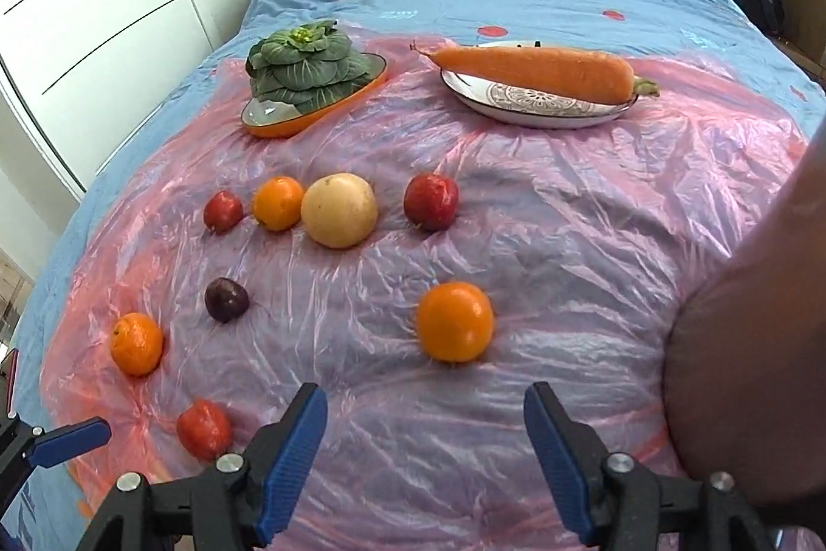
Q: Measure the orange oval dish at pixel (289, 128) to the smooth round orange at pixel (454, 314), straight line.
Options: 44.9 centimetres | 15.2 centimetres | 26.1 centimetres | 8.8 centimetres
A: 26.1 centimetres
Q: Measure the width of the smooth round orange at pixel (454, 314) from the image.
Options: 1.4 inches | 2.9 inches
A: 1.4 inches
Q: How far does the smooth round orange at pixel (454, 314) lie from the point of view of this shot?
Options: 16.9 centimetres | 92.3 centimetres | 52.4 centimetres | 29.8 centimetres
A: 16.9 centimetres
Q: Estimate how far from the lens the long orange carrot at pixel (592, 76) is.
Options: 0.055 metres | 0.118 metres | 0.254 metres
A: 0.254 metres
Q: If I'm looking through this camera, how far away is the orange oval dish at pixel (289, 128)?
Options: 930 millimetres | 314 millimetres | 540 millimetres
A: 314 millimetres
